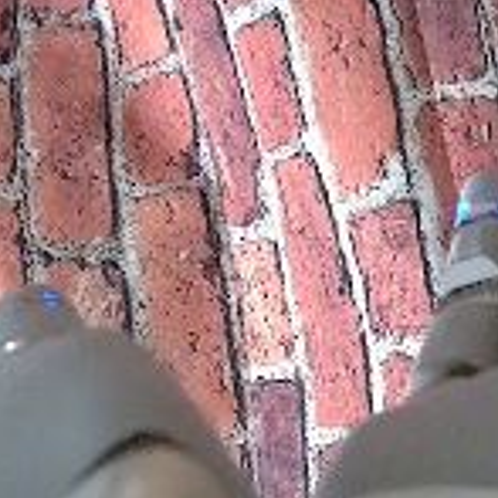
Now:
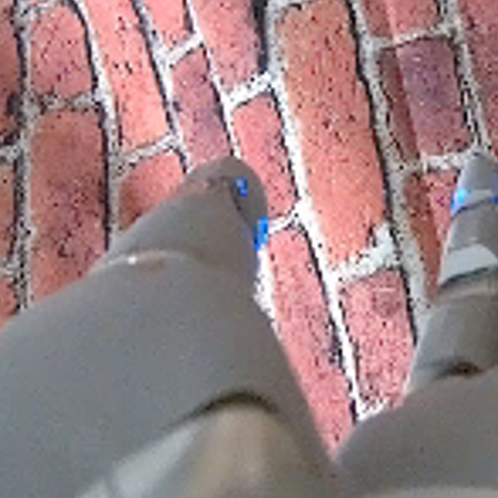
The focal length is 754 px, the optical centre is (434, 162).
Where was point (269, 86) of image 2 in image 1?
[274, 7]
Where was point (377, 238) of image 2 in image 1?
[388, 170]
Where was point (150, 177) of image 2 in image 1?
[153, 100]
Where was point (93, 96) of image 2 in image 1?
[90, 12]
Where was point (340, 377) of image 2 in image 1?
[350, 308]
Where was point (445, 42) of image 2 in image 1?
out of view
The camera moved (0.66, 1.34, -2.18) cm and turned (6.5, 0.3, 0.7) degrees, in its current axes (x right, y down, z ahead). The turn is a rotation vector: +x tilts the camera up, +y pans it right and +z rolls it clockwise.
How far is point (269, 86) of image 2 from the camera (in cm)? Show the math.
Same point in image 1: (274, 7)
Lens distortion: small, but non-square pixels can throw off triangulation
Depth ≈ 56.4 cm
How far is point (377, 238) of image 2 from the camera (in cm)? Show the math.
Same point in image 1: (388, 170)
Lens distortion: small, but non-square pixels can throw off triangulation
Depth ≈ 52.3 cm
